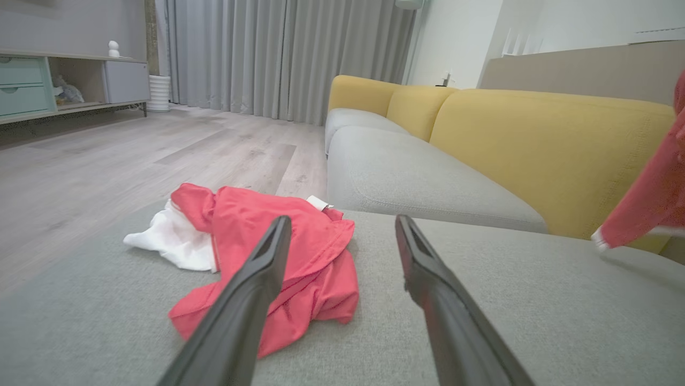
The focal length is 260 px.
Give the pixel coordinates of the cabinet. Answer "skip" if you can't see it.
x=64, y=81
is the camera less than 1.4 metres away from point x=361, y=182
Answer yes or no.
Yes.
